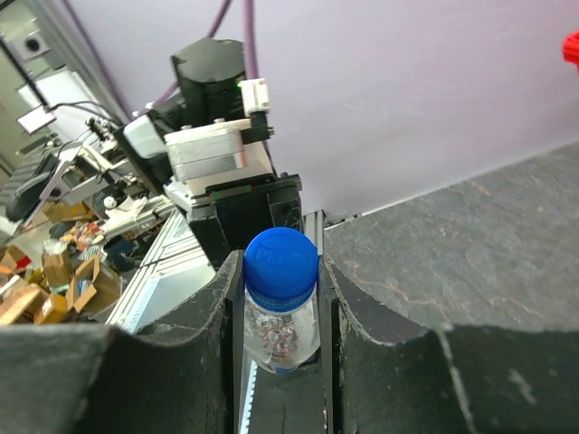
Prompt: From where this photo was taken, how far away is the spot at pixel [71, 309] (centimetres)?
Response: 237.4

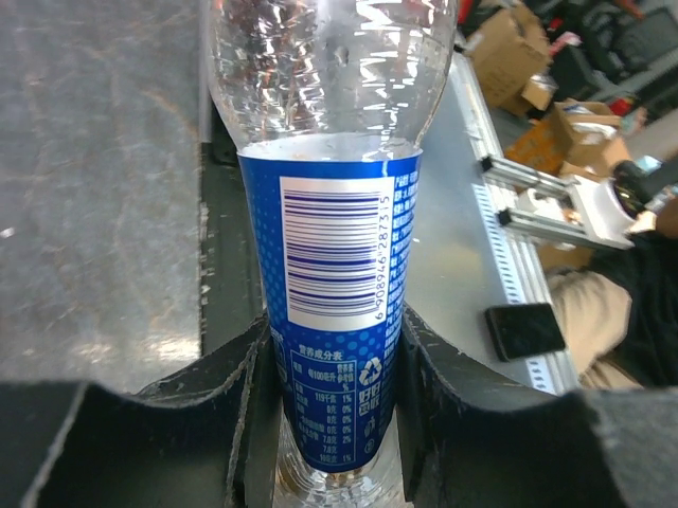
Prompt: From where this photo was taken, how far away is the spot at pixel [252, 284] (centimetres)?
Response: 42.1

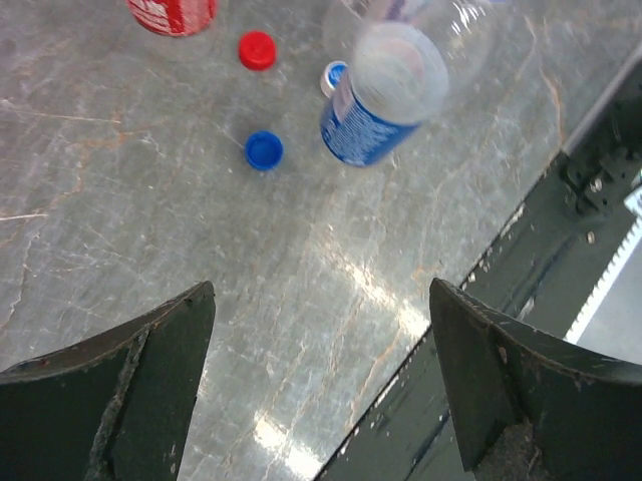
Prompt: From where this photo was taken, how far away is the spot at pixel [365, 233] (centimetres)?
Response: 34.4

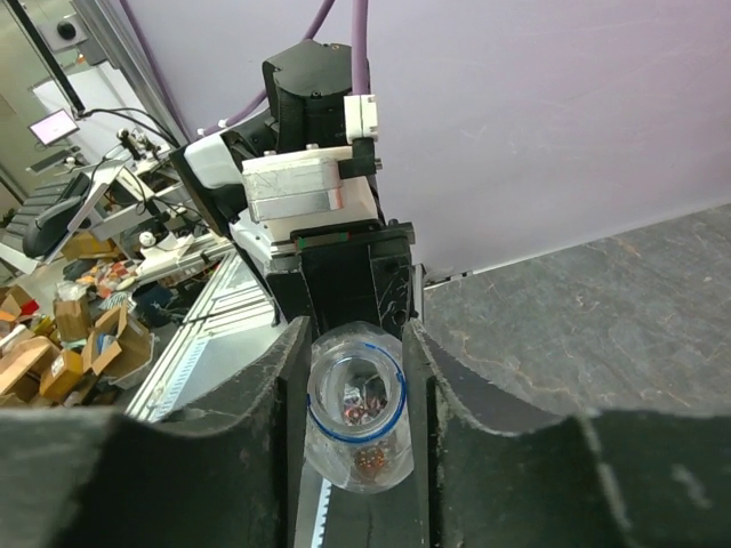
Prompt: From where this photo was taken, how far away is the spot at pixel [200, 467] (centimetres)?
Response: 4.8

